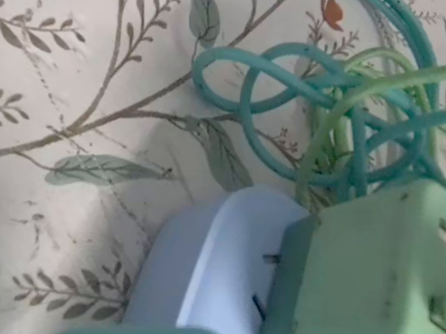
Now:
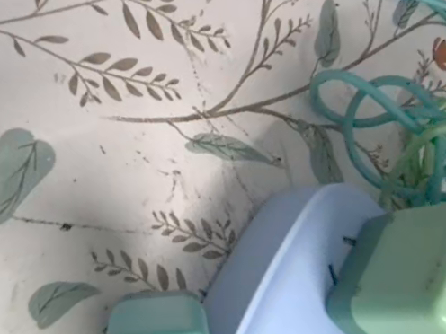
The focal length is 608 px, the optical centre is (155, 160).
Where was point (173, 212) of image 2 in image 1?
[41, 270]
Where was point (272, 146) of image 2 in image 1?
[158, 156]
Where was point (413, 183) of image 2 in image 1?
[329, 167]
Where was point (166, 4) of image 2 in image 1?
out of view
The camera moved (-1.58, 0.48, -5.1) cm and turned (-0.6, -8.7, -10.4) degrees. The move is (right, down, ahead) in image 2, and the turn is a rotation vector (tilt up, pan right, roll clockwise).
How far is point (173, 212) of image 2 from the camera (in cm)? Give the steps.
Same point in image 1: (41, 270)
Lens distortion: small, but non-square pixels can throw off triangulation
Estimated depth ≈ 21.2 cm
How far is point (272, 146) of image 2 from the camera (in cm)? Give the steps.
Same point in image 1: (158, 156)
Lens distortion: small
Without the rotation = (158, 156) rotated by (0.6, 8.7, 10.4) degrees = (252, 159)
Shift in x = 252 - 272 = -20 px
Pixels from centre = 252 - 155 = 97 px
Depth = (focal length · move right - pixels from centre · move ahead) / shift = (608 · (-1.58) - 97 · (-5.1)) / (-20) = (-960.64 - (-494.7)) / (-20) = -465.94 / (-20) = 23.3 cm
